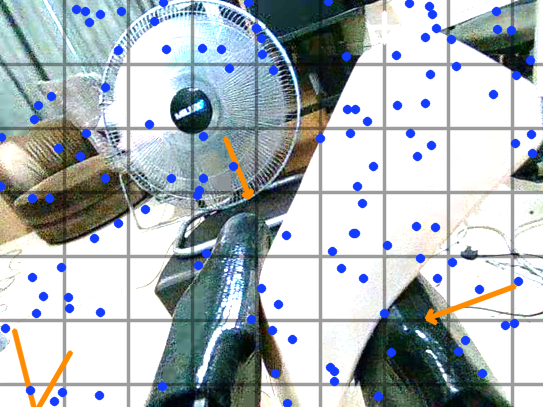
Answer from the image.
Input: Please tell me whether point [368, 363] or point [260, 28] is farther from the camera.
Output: That would be point [260, 28].
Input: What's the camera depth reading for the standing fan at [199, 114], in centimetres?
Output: 72.7cm.
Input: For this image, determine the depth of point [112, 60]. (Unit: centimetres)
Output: I'd say 75.1cm.
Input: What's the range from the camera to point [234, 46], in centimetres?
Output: I'd estimate 71.1cm.
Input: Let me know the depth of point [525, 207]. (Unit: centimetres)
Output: It's roughly 97.3cm from the lens.
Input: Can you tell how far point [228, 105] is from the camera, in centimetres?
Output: It's roughly 72.7cm from the lens.
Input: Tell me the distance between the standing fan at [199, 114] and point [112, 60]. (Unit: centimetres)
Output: roughly 23.6cm
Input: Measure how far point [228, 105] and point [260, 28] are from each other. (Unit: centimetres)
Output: About 17.3cm.
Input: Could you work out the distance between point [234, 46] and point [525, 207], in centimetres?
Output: About 90.8cm apart.
